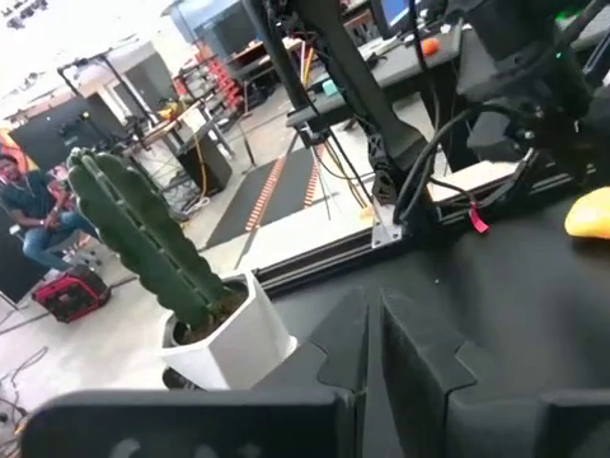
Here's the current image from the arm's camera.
Between point x=215, y=372 and point x=188, y=209, the one lying at greater depth is point x=188, y=209.
The estimated distance from point x=34, y=349 to point x=408, y=65 is 3628 mm.
In the comparison between point x=291, y=229 and point x=463, y=33, the closer to the camera is point x=463, y=33.
The distance from the camera to point x=408, y=65 comes out to 916 mm.
From point x=188, y=209 to point x=215, y=372 it is 3894 mm.
Measured in 3D, the distance from point x=463, y=33 to point x=291, y=229 is 1819 mm.
Between point x=444, y=248 and point x=34, y=349, the nearer to the camera turns out to be point x=444, y=248.
